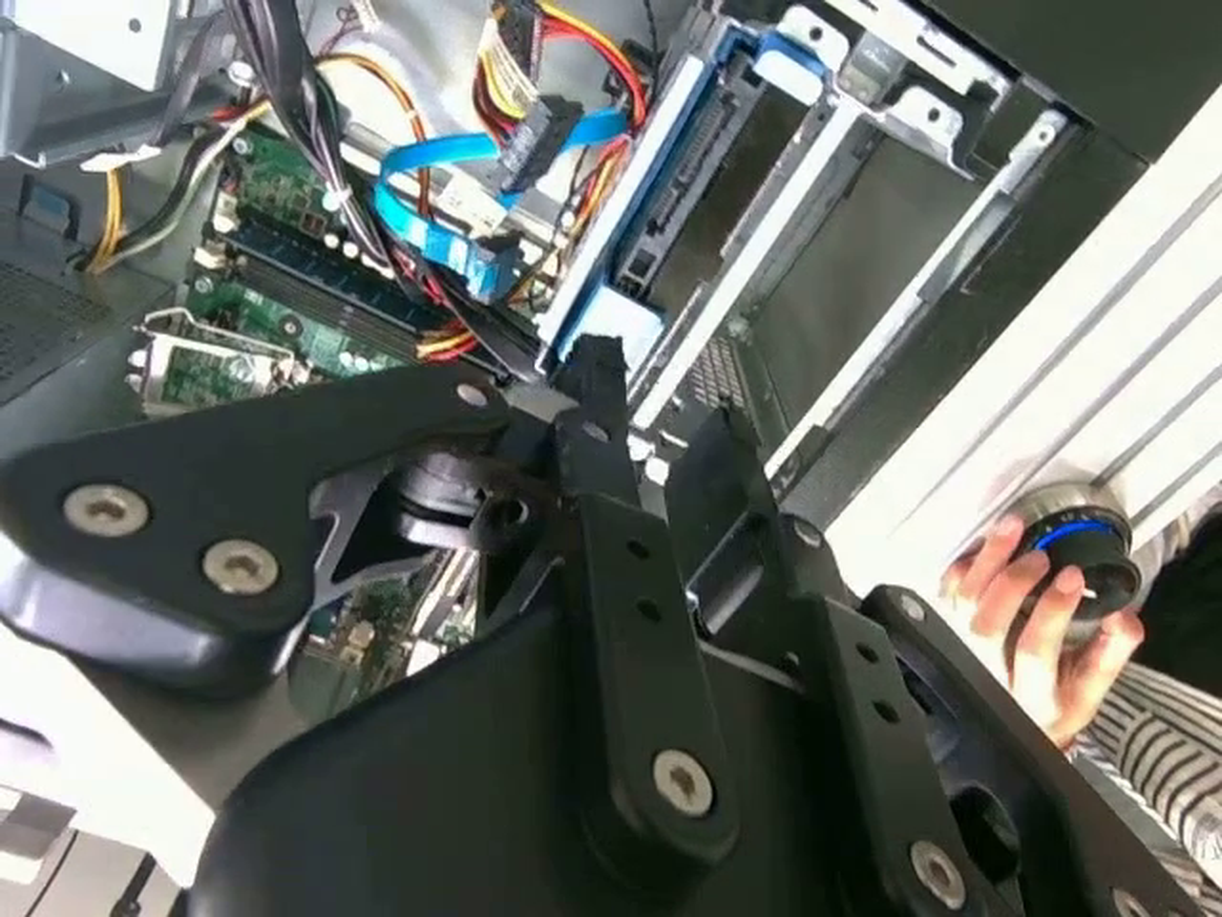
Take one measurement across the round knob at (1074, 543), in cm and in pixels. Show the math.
True size ≈ 7.7 cm
Opposite edges: (1042, 486), (1113, 613)
Size in the image = √((1113 − 1042)² + (613 − 486)²) = 145 px
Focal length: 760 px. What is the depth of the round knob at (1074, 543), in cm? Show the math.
Depth = focal length × true size ÷ size in the image = 760 × 7.7 ÷ 145 = 40.4 cm
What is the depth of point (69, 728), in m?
0.06
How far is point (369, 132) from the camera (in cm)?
33.5
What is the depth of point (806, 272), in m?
0.34
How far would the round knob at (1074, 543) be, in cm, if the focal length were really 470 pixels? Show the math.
Depth = focal length × true size ÷ size in the image = 470 × 7.7 ÷ 145 = 25.0 cm
